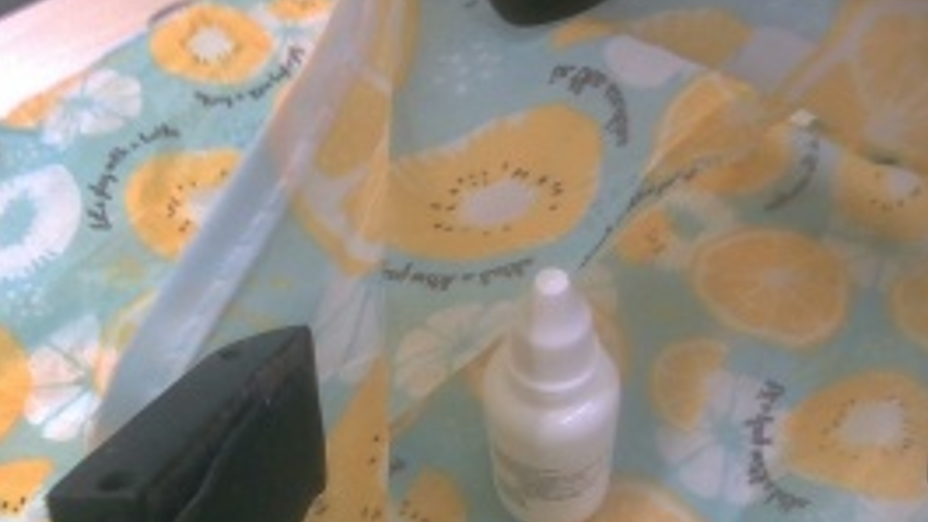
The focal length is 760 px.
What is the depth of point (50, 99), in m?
0.278
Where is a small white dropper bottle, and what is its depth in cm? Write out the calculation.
Position in the image: (551, 404)
Endpoints: (481, 399), (618, 399)
Apparent size = 618 - 481 = 137 px
Actual size ~ 2.9 cm
Depth = focal length * actual size / apparent size = 760 * 2.9 / 137 = 16.1 cm
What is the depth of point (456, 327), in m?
0.215
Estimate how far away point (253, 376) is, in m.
0.083
